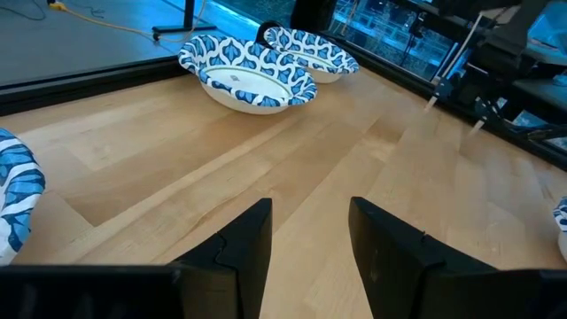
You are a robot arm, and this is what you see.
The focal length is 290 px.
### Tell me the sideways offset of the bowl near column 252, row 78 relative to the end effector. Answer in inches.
left by 2.4 in

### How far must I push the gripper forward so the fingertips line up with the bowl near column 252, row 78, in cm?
35.2 cm

